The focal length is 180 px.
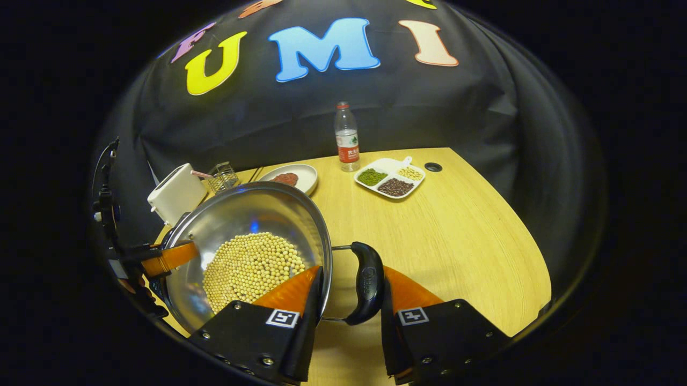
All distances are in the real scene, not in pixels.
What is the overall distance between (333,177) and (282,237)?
31.4 centimetres

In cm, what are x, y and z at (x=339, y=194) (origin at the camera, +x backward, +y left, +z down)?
(-42.8, 1.3, -0.6)

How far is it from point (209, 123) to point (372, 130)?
660mm

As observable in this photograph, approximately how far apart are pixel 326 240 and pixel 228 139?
685 mm

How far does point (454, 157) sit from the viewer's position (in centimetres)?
49.3

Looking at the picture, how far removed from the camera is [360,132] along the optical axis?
0.55 metres

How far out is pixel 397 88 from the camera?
430 millimetres

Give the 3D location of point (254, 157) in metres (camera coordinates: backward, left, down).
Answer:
(-0.607, 0.360, -0.181)

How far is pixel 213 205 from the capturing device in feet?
0.70

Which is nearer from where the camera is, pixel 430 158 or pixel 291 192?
pixel 291 192

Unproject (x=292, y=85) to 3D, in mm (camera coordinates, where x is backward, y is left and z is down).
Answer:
(-429, 170, -412)

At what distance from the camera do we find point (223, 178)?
482 millimetres

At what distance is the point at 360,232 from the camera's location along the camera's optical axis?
32.2 centimetres

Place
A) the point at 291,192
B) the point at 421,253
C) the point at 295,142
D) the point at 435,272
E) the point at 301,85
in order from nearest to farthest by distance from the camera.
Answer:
the point at 291,192 < the point at 435,272 < the point at 421,253 < the point at 301,85 < the point at 295,142

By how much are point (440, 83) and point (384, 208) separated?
521 mm

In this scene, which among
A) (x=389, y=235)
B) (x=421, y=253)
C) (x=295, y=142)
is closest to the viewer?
(x=421, y=253)

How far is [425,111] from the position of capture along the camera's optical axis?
0.47 meters

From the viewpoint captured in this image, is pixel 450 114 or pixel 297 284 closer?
pixel 297 284

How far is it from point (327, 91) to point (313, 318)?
0.59 meters

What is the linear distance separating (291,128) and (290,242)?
48.6 cm

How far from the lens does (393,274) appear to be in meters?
0.11

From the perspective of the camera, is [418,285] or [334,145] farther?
[334,145]

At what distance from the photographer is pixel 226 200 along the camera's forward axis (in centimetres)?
21.9
